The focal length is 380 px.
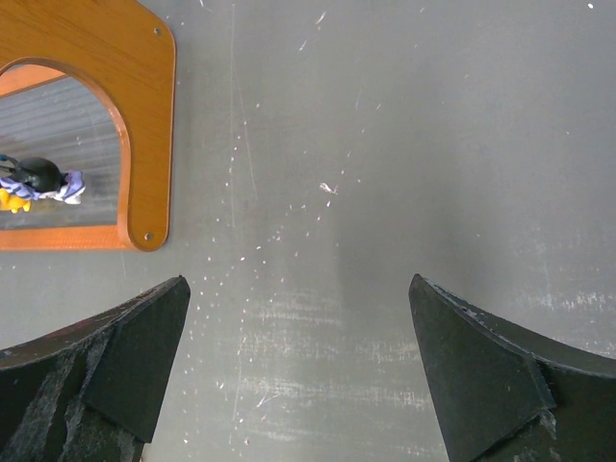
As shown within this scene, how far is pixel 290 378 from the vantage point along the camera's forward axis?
25.3 centimetres

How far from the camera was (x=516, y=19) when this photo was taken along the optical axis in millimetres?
209

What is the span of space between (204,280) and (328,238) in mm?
107

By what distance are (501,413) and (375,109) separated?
0.20m

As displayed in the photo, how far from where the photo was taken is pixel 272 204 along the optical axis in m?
0.27

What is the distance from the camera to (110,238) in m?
0.30

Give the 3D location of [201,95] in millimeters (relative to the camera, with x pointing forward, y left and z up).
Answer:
(304, 86, 112)

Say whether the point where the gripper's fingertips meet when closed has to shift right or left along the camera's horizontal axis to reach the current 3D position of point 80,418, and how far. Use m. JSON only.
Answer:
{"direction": "left", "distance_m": 0.044}

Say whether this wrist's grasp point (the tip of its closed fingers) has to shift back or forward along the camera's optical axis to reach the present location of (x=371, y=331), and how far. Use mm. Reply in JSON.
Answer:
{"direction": "forward", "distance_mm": 83}

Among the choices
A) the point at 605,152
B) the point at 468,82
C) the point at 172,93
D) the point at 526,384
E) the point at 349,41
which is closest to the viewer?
the point at 526,384

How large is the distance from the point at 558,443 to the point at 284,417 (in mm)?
215

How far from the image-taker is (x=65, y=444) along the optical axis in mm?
73

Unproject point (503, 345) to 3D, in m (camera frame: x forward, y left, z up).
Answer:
(0.084, -0.044, -0.025)

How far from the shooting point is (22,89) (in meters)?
0.41

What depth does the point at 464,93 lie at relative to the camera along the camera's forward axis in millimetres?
218

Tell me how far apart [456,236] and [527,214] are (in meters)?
0.04

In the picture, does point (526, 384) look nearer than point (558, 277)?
Yes

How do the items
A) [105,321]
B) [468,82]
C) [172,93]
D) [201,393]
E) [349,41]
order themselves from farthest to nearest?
[172,93]
[201,393]
[349,41]
[468,82]
[105,321]

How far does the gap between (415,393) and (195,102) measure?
0.877 ft

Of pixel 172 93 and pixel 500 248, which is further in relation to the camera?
pixel 172 93

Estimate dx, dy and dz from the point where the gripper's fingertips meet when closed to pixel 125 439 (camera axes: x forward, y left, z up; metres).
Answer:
(-0.051, 0.044, -0.034)

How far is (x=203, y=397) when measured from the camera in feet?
0.93

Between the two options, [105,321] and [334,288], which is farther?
[334,288]

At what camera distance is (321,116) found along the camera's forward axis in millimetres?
256

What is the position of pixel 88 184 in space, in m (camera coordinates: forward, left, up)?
(0.355, 0.209, 0.048)

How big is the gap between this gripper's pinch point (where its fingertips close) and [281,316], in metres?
0.12

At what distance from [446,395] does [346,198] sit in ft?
0.49
